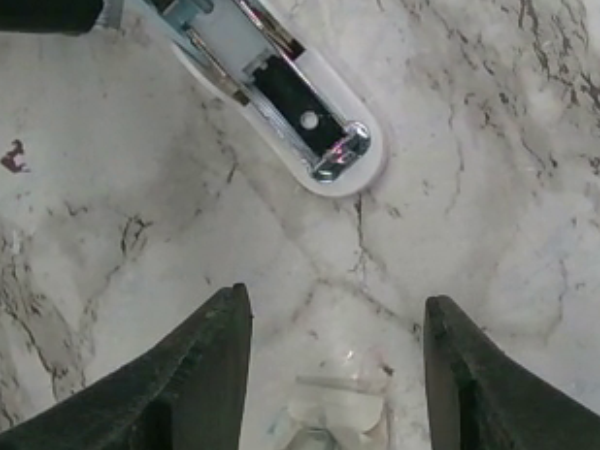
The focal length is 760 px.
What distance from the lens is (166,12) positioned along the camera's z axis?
0.636 ft

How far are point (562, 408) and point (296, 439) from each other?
0.440 feet

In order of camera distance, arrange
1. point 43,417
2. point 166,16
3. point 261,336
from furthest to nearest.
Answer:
point 261,336 > point 166,16 > point 43,417

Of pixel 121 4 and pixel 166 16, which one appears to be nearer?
pixel 166 16

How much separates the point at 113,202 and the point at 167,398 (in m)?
0.147

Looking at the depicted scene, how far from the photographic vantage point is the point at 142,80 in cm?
22.9

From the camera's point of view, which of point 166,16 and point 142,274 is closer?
point 166,16

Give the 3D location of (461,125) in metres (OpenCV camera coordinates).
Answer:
(0.044, -0.027, 0.205)

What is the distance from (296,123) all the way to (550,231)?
0.074 meters

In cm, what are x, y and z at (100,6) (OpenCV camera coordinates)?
(-5.6, -6.1, 21.8)

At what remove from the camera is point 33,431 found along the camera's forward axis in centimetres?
8.6

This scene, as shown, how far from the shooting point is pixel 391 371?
0.213 metres

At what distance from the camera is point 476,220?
20.5 cm

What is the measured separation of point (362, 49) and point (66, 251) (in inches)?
4.25

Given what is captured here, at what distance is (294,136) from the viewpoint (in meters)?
0.206

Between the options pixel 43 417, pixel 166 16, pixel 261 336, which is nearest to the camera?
pixel 43 417

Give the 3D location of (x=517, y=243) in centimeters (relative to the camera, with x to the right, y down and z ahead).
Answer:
(5.9, 0.5, 20.2)

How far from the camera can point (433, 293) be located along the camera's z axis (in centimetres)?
20.9

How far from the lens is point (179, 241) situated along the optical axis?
0.228 metres

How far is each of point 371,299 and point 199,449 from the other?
11.2 cm

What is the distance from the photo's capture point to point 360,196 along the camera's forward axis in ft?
0.700

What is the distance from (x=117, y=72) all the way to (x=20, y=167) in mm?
43

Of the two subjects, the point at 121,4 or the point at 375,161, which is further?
the point at 121,4
